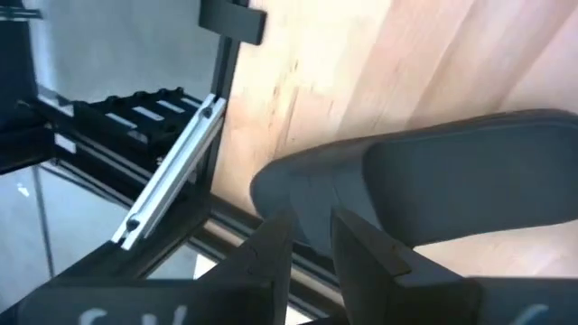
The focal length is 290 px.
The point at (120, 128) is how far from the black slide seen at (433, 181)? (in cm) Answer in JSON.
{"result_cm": 34.9}
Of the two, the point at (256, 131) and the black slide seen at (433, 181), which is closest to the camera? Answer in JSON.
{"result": "black slide seen at (433, 181)"}
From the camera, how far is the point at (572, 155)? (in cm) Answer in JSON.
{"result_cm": 16.3}
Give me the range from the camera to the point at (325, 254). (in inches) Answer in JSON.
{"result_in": 8.8}
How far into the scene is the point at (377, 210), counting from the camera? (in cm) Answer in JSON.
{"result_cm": 19.3}
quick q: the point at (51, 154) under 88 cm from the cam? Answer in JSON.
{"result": true}
